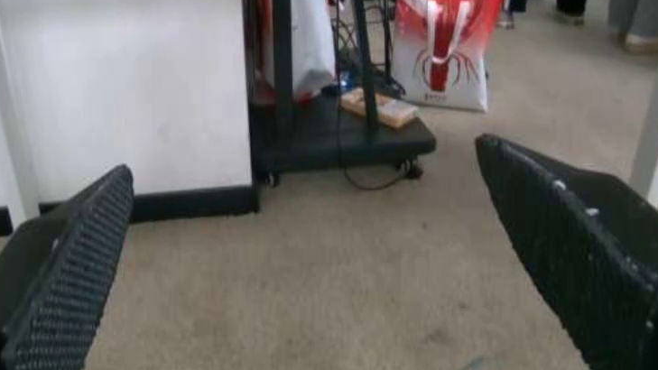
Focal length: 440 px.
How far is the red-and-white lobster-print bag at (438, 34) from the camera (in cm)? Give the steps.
True span ≈ 26.2 cm
Edges: (395, 30), (488, 40)
Span in the image = √((488 - 395)² + (40 - 30)²) = 94 px
Distance = focal length × true span / span in the image = 440 × 26.2 / 94 = 122.6 cm
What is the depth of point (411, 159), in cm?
103.8
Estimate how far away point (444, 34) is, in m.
1.288
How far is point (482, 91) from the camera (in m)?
1.321
